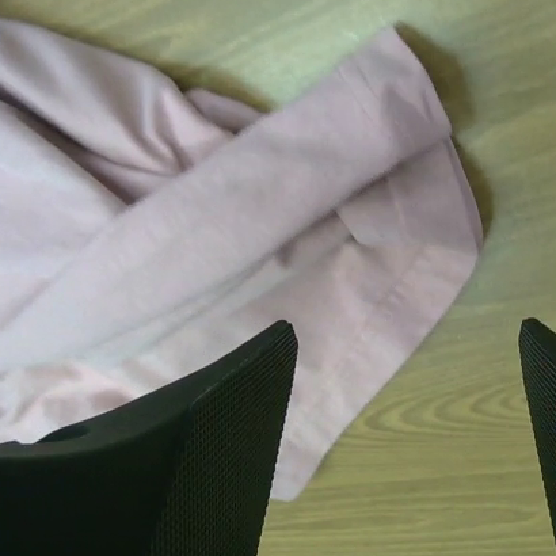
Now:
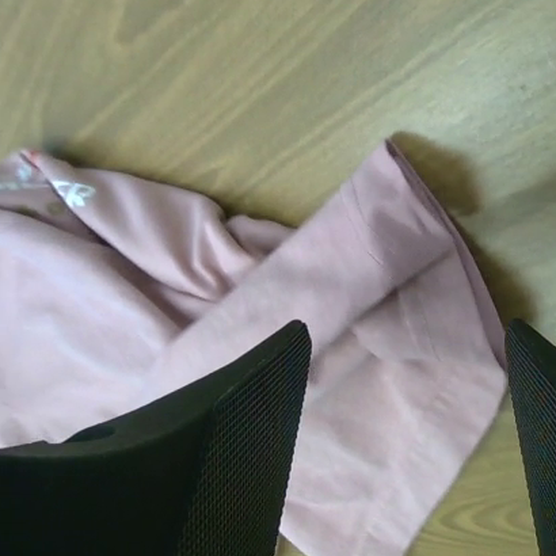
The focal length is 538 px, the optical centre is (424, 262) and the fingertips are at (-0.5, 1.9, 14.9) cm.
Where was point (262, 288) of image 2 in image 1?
[244, 158]
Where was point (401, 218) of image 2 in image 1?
[411, 98]
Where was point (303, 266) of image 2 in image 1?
[293, 139]
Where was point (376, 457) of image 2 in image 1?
[310, 360]
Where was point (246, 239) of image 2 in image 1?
[209, 113]
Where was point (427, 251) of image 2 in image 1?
[428, 136]
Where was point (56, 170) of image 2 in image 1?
out of view
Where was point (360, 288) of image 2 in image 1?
[364, 162]
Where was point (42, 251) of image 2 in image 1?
out of view
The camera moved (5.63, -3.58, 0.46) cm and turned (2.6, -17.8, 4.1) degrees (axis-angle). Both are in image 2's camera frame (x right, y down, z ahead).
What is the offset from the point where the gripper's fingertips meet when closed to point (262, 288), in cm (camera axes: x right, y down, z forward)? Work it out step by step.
Same point in image 1: (244, 158)
Lens distortion: small
Without the rotation = (244, 158) rotated by (-2.6, 17.8, -4.1) degrees = (412, 195)
Parallax in x = 412 - 262 = 150 px
Pixels from centre = 412 - 424 = -12 px
Depth = (focal length × move right - pixels from centre × move ahead) / parallax = (538 × 5.63 - (-12) × 0.46) / 150 = (3028.94 - (-5.52)) / 150 = 3034.46 / 150 = 20.2 cm
Right of the camera = (x - centre x) × depth / focal length = (262 - 424) × 20.2 / 538 = -6.1 cm
Down from the camera = (y - centre y) × depth / focal length = (288 - 262) × 20.2 / 538 = 1.0 cm
Offset = (right, down, depth) - fingertips = (-6.1, 1.0, 20.2) - (-0.5, 1.9, 14.9) = (-5.6, -0.9, 5.3) cm
Between the fingers? no
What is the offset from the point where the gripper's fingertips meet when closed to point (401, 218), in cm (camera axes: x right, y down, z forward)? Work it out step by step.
Same point in image 1: (411, 98)
Lens distortion: small
Without the rotation = (411, 98) rotated by (-2.6, 17.8, -4.1) degrees = (570, 114)
Parallax in x = 570 - 401 = 169 px
Pixels from centre = 570 - 424 = 146 px
Depth = (focal length × move right - pixels from centre × move ahead) / parallax = (538 × 5.63 - 146 × 0.46) / 169 = (3028.94 - 67.16) / 169 = 2961.78 / 169 = 17.5 cm
Right of the camera = (x - centre x) × depth / focal length = (401 - 424) × 17.5 / 538 = -0.7 cm
Down from the camera = (y - centre y) × depth / focal length = (218 - 262) × 17.5 / 538 = -1.4 cm
Offset = (right, down, depth) - fingertips = (-0.7, -1.4, 17.5) - (-0.5, 1.9, 14.9) = (-0.2, -3.3, 2.6) cm
Between the fingers? no
